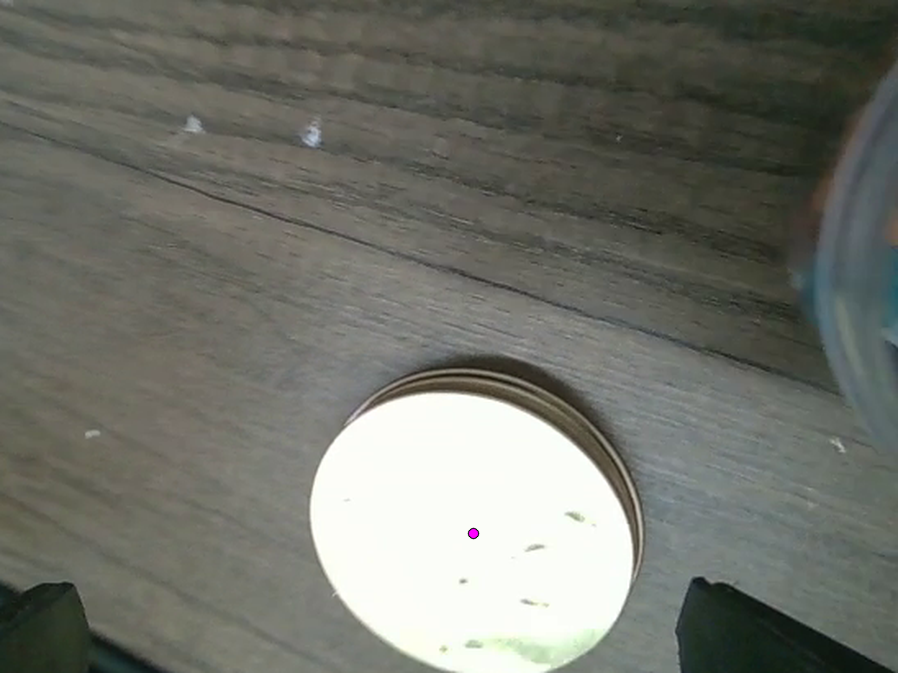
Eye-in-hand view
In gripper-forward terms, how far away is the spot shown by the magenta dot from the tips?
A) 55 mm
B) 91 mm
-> A
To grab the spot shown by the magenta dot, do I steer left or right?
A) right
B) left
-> A
